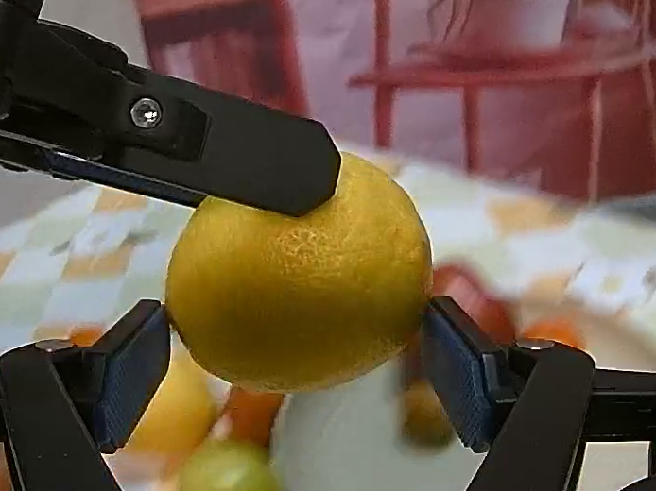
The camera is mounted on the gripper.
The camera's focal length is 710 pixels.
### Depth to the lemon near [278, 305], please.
5.0 inches

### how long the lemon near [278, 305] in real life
2.1 inches

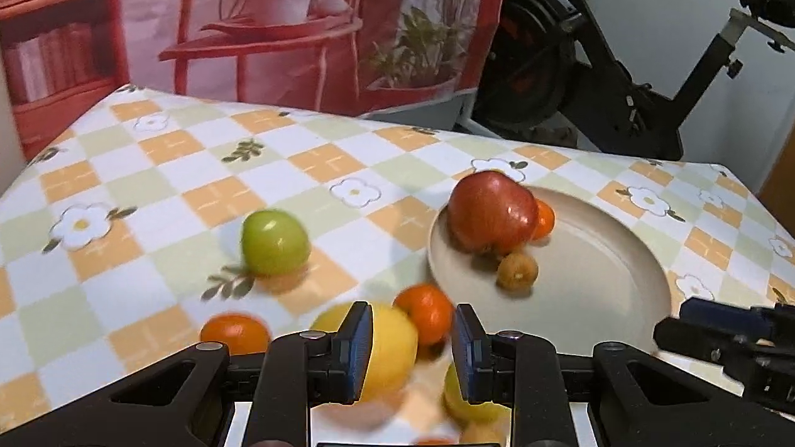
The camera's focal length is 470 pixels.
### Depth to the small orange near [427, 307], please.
10.8 inches

